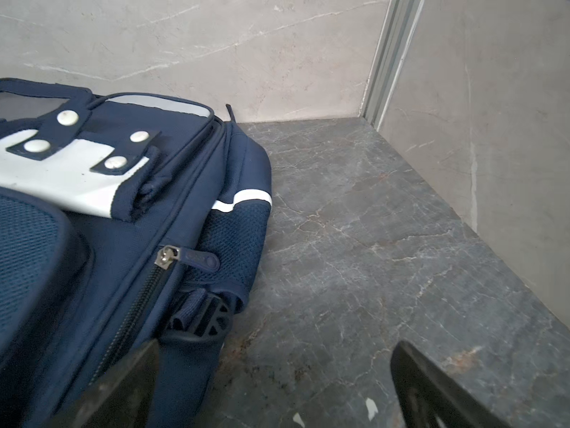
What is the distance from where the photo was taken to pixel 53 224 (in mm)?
118

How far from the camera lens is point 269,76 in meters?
0.386

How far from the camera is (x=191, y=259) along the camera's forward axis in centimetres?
15.8

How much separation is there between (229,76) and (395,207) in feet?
0.996

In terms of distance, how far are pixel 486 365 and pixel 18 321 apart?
27.0 centimetres

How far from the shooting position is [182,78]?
1.170 ft

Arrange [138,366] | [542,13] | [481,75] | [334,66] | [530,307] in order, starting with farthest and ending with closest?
[334,66] > [481,75] > [542,13] > [530,307] > [138,366]

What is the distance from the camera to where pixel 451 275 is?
0.730 feet

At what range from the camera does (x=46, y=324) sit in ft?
0.338

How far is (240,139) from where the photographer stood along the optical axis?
27.4 cm

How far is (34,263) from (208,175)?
0.128 metres

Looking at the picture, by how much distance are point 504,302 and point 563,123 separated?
171 millimetres

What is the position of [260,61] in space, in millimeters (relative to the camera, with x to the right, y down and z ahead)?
(-38, -221, 370)

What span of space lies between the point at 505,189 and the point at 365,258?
19.7 cm

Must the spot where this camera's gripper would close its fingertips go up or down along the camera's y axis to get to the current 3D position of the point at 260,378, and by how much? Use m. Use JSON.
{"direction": "down", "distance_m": 0.051}

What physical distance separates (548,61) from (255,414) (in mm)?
385

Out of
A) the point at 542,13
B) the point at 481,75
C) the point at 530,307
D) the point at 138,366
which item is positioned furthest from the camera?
the point at 481,75

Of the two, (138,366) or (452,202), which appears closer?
(138,366)

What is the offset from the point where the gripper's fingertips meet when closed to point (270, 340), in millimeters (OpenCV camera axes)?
(-7, 36, 80)

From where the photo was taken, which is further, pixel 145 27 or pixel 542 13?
pixel 145 27

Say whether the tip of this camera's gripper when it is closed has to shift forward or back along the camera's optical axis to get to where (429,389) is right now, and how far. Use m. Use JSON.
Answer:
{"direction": "back", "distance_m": 0.021}

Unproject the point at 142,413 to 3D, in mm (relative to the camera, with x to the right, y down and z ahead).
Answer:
(-44, 57, 72)

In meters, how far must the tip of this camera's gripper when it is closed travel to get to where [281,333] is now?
0.090

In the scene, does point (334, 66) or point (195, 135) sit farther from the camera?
point (334, 66)

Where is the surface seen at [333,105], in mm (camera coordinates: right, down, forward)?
(90, -189, 447)

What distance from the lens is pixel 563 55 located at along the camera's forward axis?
0.756 ft

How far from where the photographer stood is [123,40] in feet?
1.025
